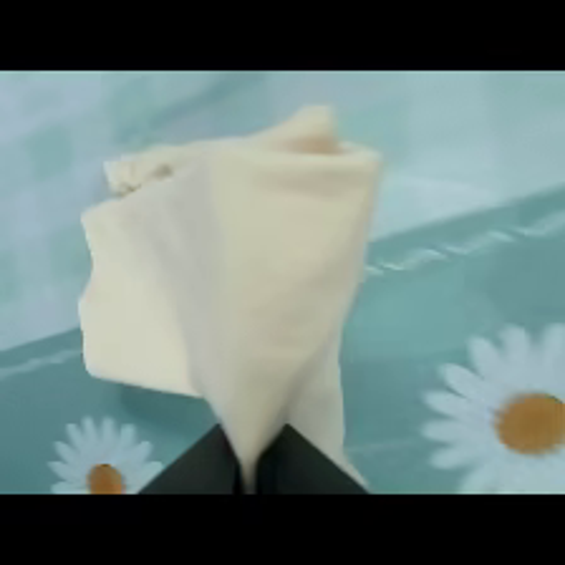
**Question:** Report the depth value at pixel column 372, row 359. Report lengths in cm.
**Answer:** Close to 35.6 centimetres.

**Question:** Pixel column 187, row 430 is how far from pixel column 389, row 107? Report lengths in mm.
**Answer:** Best guess: 257 millimetres.

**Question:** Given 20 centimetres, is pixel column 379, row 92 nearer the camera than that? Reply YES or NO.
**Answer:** NO.

